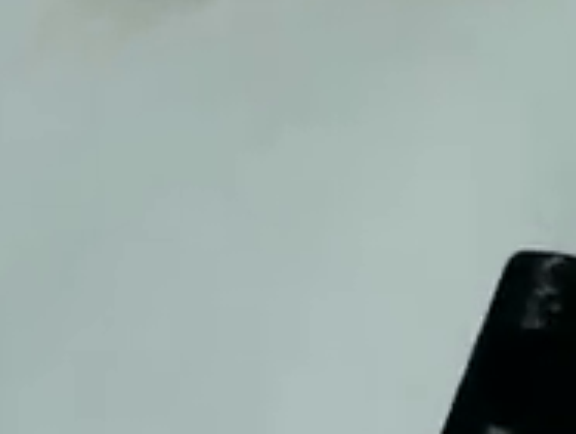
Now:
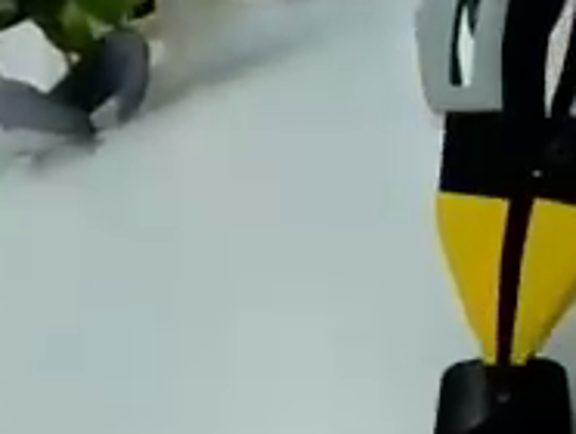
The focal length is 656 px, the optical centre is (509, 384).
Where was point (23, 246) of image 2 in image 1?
[437, 82]
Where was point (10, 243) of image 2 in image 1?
[403, 71]
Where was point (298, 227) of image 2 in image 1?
out of view
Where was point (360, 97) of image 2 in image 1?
out of view
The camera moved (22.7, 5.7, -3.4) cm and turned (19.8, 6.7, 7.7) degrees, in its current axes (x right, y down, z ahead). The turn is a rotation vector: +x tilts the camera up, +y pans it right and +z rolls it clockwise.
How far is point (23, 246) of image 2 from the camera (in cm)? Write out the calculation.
In image 1: (437, 82)
Lens distortion: too large to triangulate
Estimated depth ~ 31.6 cm
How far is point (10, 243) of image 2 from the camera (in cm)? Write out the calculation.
In image 1: (403, 71)
Lens distortion: too large to triangulate
Estimated depth ~ 32.1 cm
